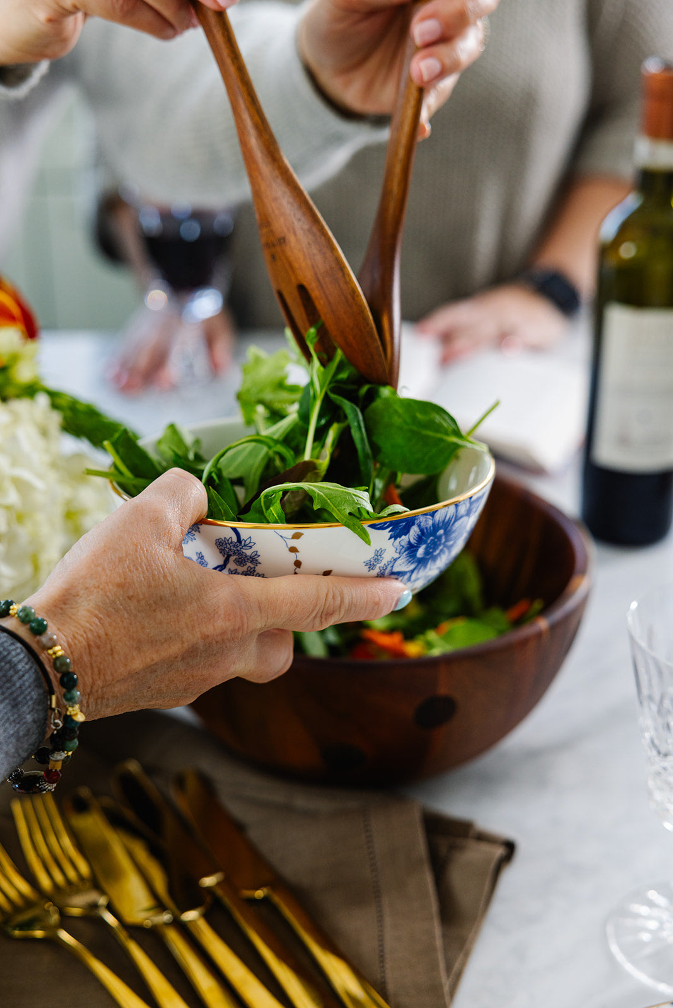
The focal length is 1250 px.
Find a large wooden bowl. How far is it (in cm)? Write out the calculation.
Pixel: (424, 688)
Endpoints: (267, 767), (587, 567)
Span in the image = √((587 − 267)² + (767 − 567)²) = 377 px
Real span ≈ 20.4 cm
Depth = focal length × real span ÷ span in the image = 1250 × 20.4 ÷ 377 = 67.6 cm
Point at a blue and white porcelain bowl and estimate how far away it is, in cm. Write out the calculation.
Pixel: (337, 542)
Endpoints: (186, 537), (474, 524)
Span in the image = √((474 − 186)² + (537 − 524)²) = 288 px
Real span ≈ 13.2 cm
Depth = focal length × real span ÷ span in the image = 1250 × 13.2 ÷ 288 = 57.3 cm
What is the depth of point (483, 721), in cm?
67.2
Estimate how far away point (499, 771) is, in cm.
74.9
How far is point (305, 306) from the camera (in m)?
0.621
